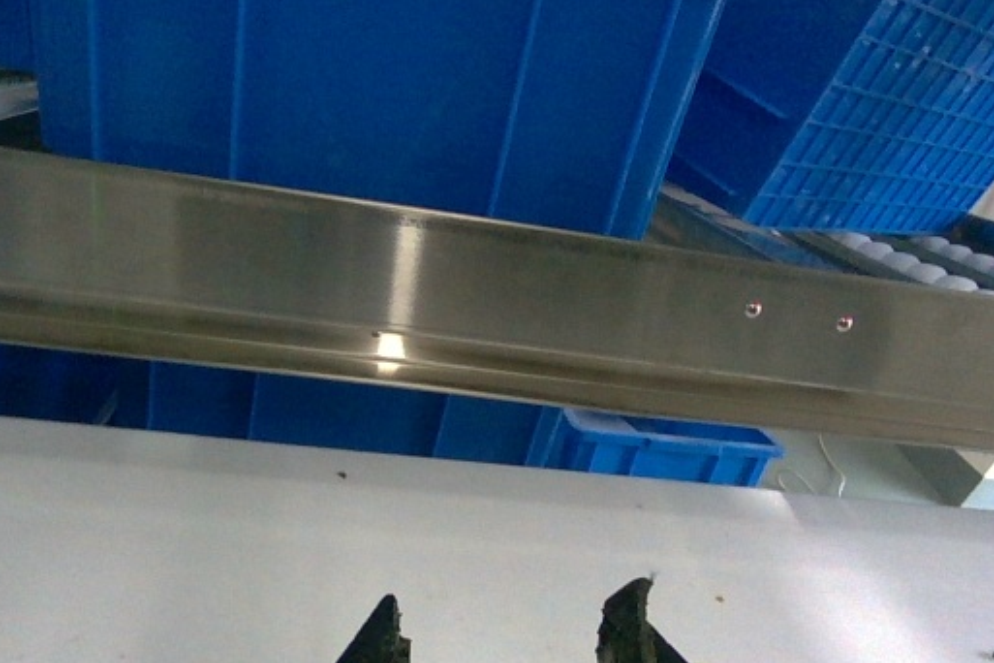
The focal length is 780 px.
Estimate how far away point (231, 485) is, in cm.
46.4
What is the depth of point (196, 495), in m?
0.454
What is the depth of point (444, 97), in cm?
38.0
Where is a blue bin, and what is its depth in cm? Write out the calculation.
Position in the image: (516, 92)
Opposite edges: (41, 100), (686, 100)
Size in pixels = 686 - 41 = 645 px
Physical size ≈ 32.1 cm
Distance = focal length * physical size / size in pixels = 780 * 32.1 / 645 = 38.8 cm
